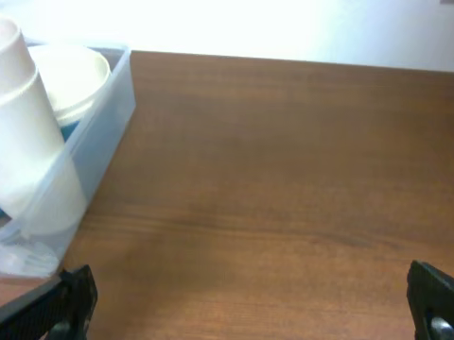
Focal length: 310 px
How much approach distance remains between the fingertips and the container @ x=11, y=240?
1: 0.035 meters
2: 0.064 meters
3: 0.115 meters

3

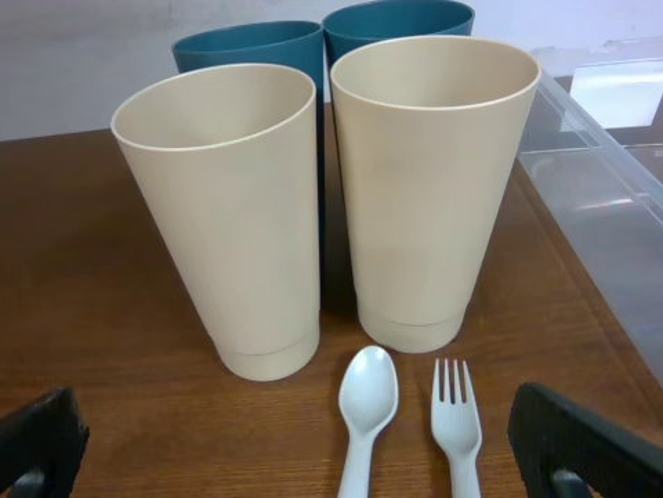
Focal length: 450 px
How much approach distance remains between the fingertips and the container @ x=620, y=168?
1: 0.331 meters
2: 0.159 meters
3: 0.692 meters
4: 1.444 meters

2

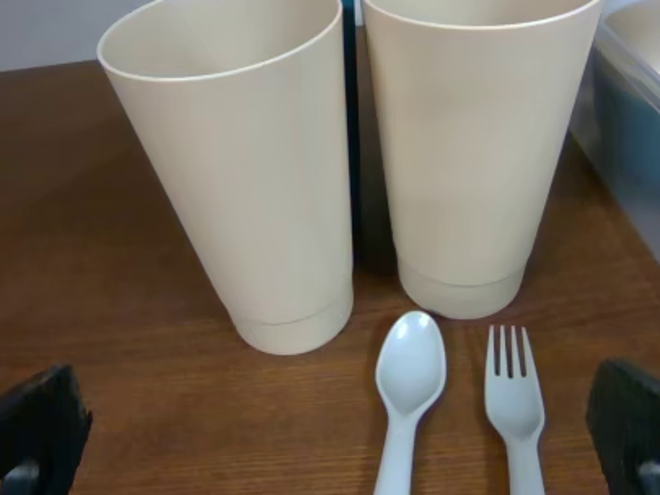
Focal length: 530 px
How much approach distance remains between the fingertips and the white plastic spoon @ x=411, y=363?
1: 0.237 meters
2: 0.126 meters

2

